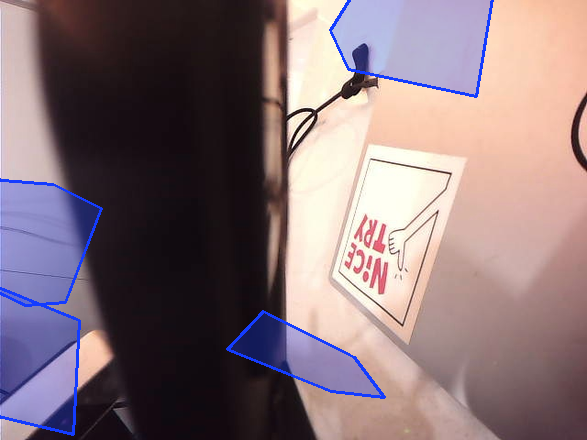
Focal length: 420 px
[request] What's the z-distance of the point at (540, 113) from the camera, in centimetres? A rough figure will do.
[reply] 15 cm
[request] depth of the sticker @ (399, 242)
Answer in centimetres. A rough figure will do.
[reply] 22 cm
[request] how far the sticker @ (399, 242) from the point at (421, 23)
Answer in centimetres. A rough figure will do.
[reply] 13 cm
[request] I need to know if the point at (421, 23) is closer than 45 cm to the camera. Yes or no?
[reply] Yes
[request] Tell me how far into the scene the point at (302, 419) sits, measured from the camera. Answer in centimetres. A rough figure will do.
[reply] 8 cm
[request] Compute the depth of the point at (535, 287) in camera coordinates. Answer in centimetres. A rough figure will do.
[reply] 14 cm
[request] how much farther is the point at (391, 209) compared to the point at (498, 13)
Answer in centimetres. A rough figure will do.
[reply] 5 cm
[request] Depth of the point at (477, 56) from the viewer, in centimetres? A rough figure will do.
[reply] 19 cm
